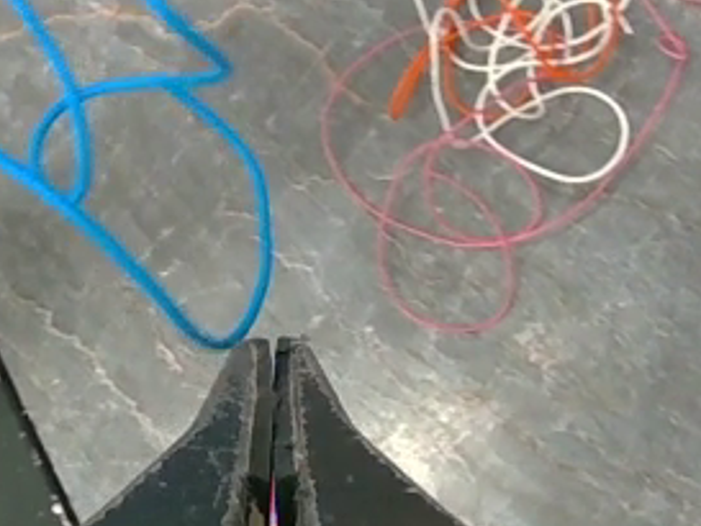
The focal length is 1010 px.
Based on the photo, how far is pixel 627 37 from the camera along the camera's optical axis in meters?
0.361

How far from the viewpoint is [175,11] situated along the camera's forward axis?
433 mm

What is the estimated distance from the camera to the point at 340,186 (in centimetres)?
38.2

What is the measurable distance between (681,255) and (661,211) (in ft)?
0.054

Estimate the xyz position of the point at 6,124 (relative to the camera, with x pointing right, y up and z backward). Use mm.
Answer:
(-157, 63, -448)

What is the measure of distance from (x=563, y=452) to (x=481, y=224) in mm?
84

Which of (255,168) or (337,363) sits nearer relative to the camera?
(337,363)

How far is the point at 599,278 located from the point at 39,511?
227 mm

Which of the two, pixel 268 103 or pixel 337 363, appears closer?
pixel 337 363

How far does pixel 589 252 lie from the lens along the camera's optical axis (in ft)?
1.129

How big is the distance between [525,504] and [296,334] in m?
0.101

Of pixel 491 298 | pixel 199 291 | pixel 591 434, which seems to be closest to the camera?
pixel 591 434

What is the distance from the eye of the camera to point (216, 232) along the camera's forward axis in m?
0.394

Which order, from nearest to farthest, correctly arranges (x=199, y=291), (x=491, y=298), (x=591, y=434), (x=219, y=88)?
1. (x=591, y=434)
2. (x=491, y=298)
3. (x=199, y=291)
4. (x=219, y=88)

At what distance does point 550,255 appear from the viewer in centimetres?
34.8

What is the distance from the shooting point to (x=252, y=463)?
100 mm

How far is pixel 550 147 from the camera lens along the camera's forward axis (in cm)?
35.9

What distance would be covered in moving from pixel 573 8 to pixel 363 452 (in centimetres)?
30.2

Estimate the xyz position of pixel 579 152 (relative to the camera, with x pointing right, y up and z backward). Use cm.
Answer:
(7.9, 3.9, -35.5)

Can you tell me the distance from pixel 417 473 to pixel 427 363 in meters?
0.038

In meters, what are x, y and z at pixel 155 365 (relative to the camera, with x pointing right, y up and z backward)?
(-0.076, -0.040, -0.386)

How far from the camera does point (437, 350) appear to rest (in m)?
0.352

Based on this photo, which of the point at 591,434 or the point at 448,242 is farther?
the point at 448,242
